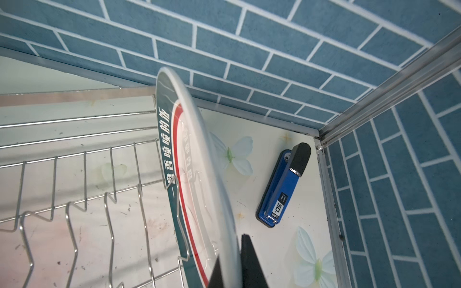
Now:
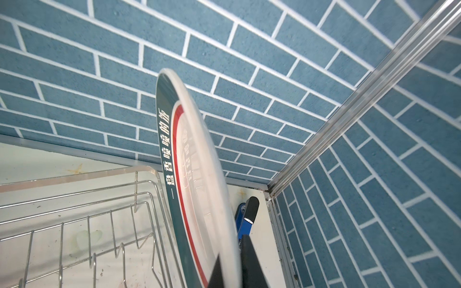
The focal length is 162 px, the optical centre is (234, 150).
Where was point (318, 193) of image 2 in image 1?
[405, 145]
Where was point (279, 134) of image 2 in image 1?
[363, 49]
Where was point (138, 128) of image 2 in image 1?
[155, 39]
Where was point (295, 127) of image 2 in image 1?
[398, 35]
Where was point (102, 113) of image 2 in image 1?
[105, 14]
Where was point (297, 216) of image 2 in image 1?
[358, 172]
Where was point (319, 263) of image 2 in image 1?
[383, 233]
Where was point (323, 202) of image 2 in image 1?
[411, 160]
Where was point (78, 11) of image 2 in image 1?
out of view
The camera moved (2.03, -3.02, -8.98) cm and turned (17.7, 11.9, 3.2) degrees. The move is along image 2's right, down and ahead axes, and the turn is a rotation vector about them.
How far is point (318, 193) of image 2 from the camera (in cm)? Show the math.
Same point in image 1: (405, 145)
Lens distortion: small
With the camera's turn undone = (405, 145) rotated by (-17.7, -11.9, -3.2) degrees = (350, 185)
Disparity in x = 350 - 318 = 32 px
Pixels from centre = 350 - 234 = 116 px
Depth = (focal length · move right - pixels from centre · move ahead) / disparity = (162 · 2.03 - 116 · (-8.98)) / 32 = (328.86 - (-1041.68)) / 32 = 1370.54 / 32 = 42.8 cm
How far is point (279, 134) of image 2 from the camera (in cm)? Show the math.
Same point in image 1: (363, 49)
Lens distortion: small, but non-square pixels can throw off triangulation
Depth ≈ 42.2 cm
